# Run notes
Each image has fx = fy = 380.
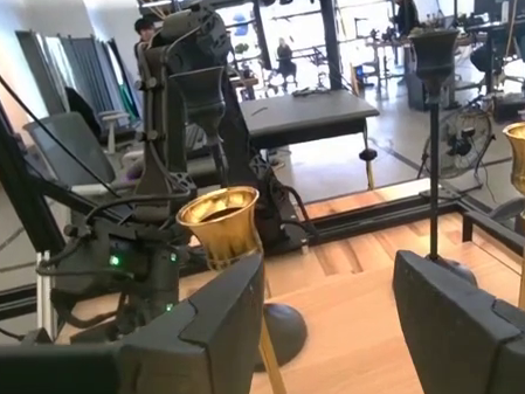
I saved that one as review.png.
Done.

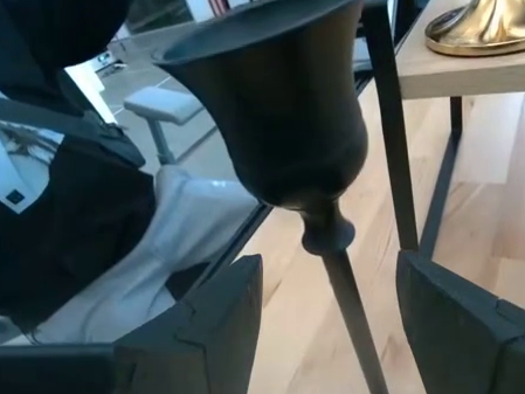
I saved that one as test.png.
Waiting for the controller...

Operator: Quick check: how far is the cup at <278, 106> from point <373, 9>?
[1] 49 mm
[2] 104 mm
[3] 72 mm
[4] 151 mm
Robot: [2] 104 mm
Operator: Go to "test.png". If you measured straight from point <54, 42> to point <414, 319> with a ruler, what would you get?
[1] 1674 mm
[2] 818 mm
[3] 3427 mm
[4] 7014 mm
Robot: [2] 818 mm
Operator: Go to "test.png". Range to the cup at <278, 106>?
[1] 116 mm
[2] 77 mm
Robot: [2] 77 mm
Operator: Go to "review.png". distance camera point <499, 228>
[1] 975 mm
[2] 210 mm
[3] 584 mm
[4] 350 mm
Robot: [3] 584 mm
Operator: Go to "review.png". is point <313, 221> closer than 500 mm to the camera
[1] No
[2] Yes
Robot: [1] No
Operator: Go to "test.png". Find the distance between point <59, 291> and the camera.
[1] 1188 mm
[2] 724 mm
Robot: [2] 724 mm
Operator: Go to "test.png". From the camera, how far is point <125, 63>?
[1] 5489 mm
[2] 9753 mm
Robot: [1] 5489 mm
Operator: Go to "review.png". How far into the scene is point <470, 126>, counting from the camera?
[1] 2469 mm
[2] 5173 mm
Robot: [1] 2469 mm
